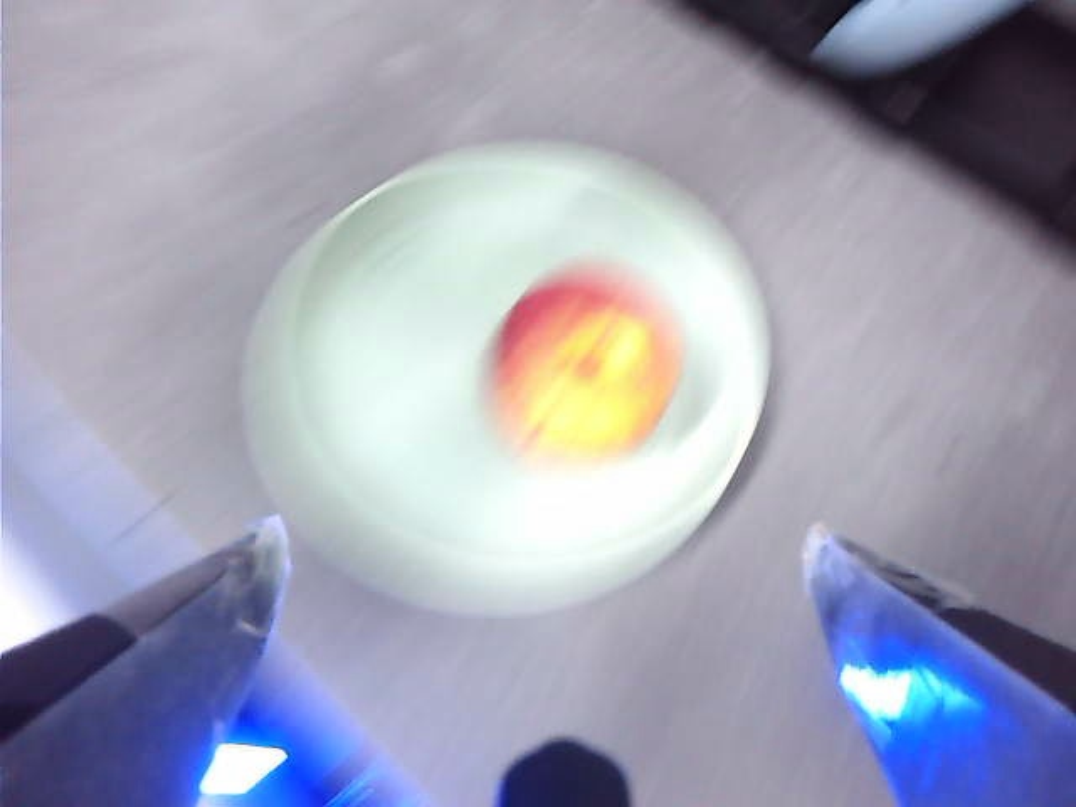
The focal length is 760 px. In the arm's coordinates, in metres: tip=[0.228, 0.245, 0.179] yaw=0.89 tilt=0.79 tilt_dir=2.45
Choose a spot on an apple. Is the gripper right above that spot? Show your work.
Apple: at (590, 362)
Going straight down, the gripper lands at: (540, 652)
Offset right in the picture: about 0.015 m
Offset up in the picture: about 0.088 m
Picture right, in the arm's axes = (cos(yaw), sin(yaw)) = (cos(0.89), sin(0.89)) = (0.629, 0.777)
Picture up, in the arm's axes = (-sin(yaw), cos(yaw)) = (-0.777, 0.629)
Move = offset right * picture right + offset up * picture up = 0.015 * (0.629, 0.777) + 0.088 * (-0.777, 0.629) = (-0.059, 0.067) m
New position = tip + move = (0.228, 0.245) + (-0.059, 0.067) = (0.169, 0.312) m
Distance to move = sqrt((-0.059)^2 + 0.067^2) = 0.089 m
Lined up (within 0.02 m)? 0.089 >= 0.02, so no
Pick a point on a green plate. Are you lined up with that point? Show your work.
Green plate: at (363, 488)
Going straight down, the gripper lands at: (540, 652)
Offset right in the picture: about -0.075 m
Offset up in the picture: about 0.064 m
Picture right, in the arm's axes = (cos(yaw), sin(yaw)) = (cos(0.89), sin(0.89)) = (0.629, 0.777)
Picture up, in the arm's axes = (-sin(yaw), cos(yaw)) = (-0.777, 0.629)
Move = offset right * picture right + offset up * picture up = -0.075 * (0.629, 0.777) + 0.064 * (-0.777, 0.629) = (-0.097, -0.018) m
New position = tip + move = (0.228, 0.245) + (-0.097, -0.018) = (0.131, 0.227) m
Distance to move = sqrt((-0.097)^2 + (-0.018)^2) = 0.099 m
Lined up (within 0.02 m)? 0.099 >= 0.02, so no
